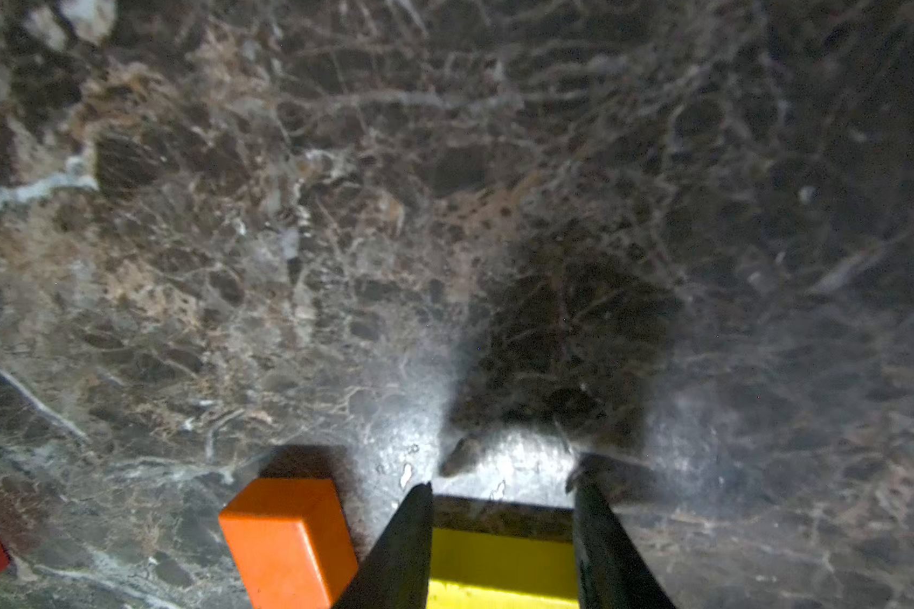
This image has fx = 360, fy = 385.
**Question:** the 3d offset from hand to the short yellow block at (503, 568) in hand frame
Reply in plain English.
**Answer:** 0.0 inches right, 0.6 inches down and 0.3 inches back to reach the short yellow block at (503, 568).

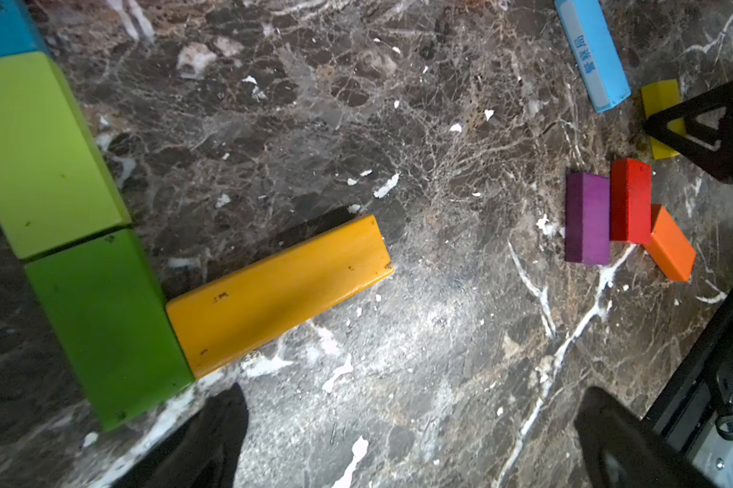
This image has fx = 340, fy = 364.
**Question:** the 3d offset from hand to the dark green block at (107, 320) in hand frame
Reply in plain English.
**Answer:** 4.1 inches left, 0.1 inches up and 1.1 inches forward to reach the dark green block at (107, 320).

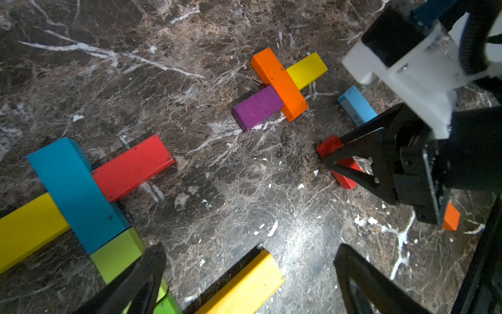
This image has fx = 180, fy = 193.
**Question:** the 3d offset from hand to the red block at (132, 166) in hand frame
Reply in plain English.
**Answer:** 4.0 inches left, 0.2 inches up and 2.9 inches forward to reach the red block at (132, 166).

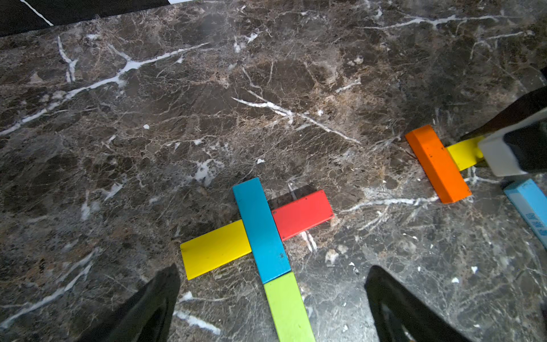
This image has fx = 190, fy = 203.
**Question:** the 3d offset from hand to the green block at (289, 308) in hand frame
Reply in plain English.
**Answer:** 0.7 inches right, 3.7 inches down and 1.4 inches forward to reach the green block at (289, 308).

